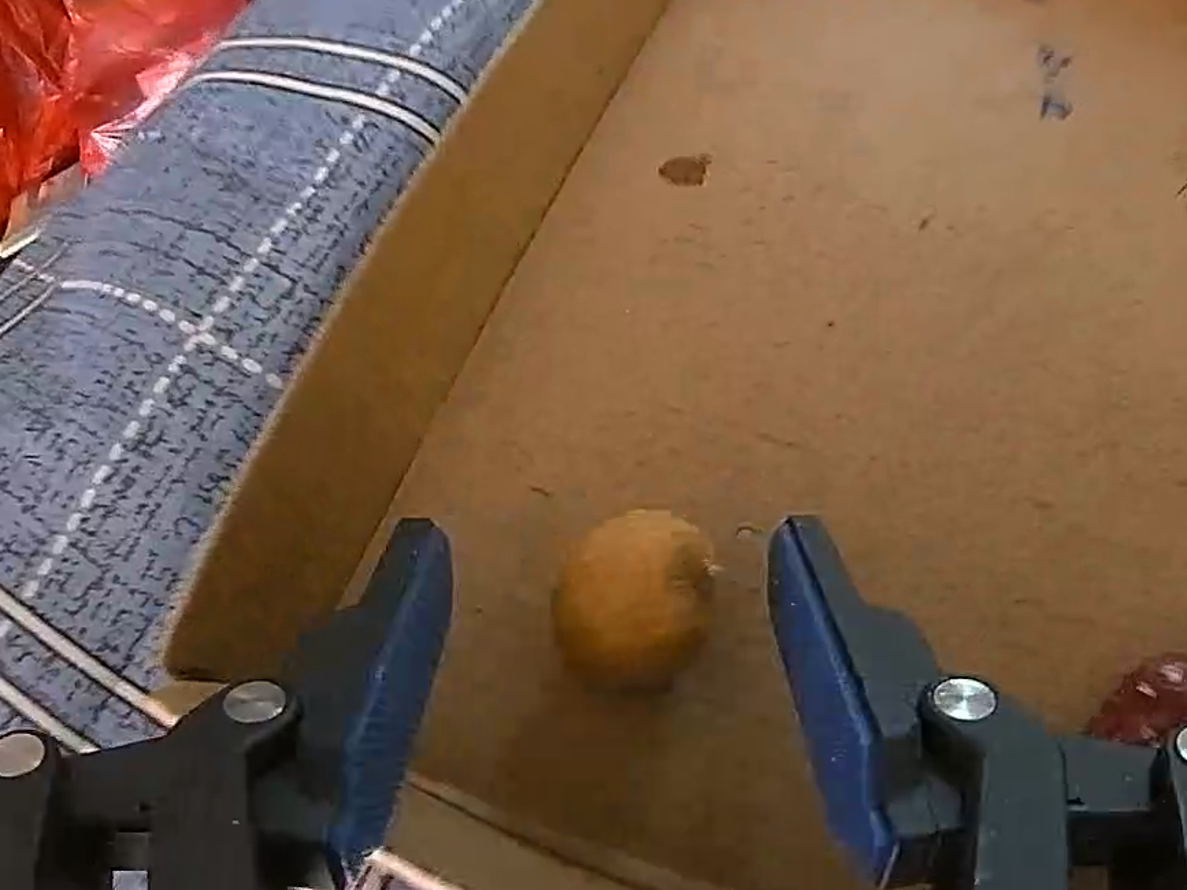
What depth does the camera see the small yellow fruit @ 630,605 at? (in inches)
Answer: 4.8 in or so.
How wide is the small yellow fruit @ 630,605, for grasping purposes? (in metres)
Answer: Looks like 0.024 m.
